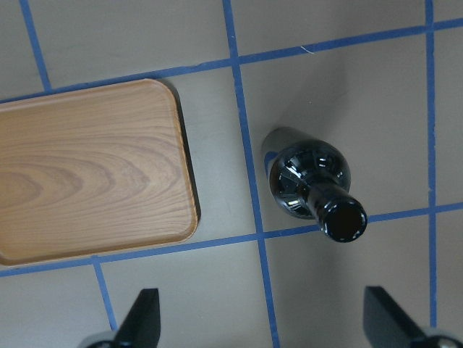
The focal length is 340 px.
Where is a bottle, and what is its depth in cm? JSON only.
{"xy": [307, 172], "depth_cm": 27.5}
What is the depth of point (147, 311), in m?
0.129
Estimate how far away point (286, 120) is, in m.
0.441
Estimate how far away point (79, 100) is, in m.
0.435
